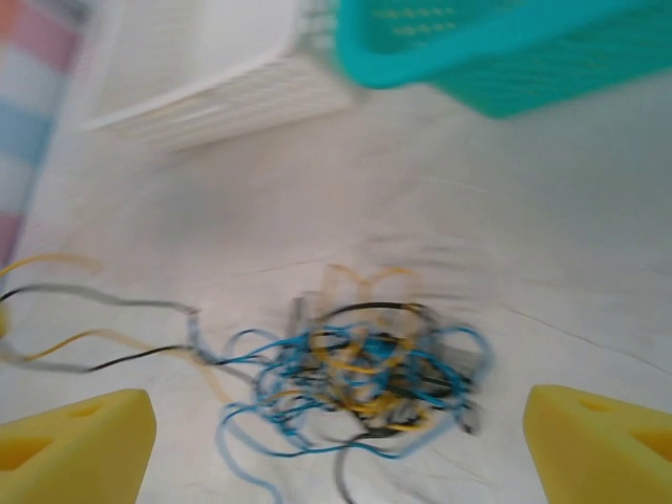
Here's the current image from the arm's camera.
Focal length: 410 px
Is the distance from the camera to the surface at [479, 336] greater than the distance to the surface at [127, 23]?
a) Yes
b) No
b
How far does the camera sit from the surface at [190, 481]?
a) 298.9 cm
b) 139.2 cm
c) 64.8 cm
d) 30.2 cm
d
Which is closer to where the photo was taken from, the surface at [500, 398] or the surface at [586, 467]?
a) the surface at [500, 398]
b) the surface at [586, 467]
b
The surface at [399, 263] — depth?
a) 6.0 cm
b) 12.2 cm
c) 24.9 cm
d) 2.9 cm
c
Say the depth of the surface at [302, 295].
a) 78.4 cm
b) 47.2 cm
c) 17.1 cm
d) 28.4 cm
d
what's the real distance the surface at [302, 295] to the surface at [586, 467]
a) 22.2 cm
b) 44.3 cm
a
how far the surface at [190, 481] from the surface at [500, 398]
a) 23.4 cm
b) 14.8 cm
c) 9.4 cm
a
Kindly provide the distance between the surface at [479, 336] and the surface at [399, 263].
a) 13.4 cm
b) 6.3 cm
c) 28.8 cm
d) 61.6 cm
b
